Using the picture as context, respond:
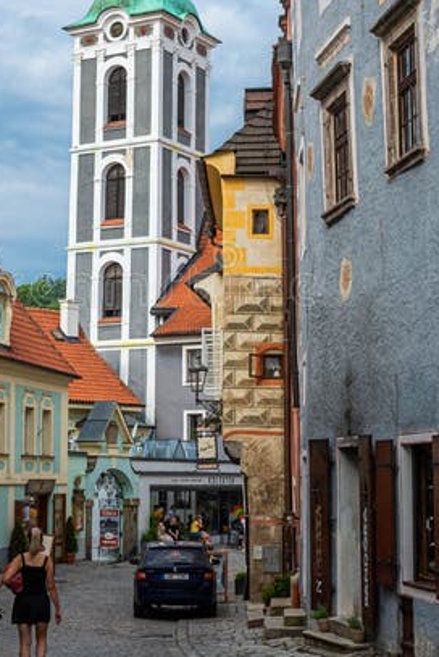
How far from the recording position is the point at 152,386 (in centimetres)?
7378

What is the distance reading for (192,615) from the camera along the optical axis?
27.6 meters

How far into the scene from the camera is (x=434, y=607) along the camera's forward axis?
15.7 meters

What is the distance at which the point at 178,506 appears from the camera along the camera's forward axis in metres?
60.5

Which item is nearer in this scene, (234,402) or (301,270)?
(301,270)

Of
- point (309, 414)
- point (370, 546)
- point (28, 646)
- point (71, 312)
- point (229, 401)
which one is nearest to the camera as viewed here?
point (28, 646)

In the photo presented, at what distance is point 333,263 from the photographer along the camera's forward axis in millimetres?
20389

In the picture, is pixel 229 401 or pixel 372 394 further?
pixel 229 401

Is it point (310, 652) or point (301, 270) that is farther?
point (301, 270)

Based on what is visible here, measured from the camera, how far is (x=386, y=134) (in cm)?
1750

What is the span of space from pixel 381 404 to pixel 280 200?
944cm

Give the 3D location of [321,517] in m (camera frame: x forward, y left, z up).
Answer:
(20.47, -1.42, -2.62)

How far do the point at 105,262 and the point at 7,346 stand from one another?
3458cm

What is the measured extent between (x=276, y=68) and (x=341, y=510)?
955 cm

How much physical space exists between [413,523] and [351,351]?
3.19 meters

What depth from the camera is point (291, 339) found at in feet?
83.1

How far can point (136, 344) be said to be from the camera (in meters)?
75.5

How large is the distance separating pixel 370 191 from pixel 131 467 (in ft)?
133

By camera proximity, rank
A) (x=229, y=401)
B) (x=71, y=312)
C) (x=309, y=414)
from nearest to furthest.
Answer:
1. (x=309, y=414)
2. (x=229, y=401)
3. (x=71, y=312)

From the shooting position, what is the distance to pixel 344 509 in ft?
64.8

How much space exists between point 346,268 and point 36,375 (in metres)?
28.9

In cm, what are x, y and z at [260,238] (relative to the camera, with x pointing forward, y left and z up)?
(2841, -80, 176)

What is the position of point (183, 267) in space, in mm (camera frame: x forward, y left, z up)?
(77488, 1937, 3270)
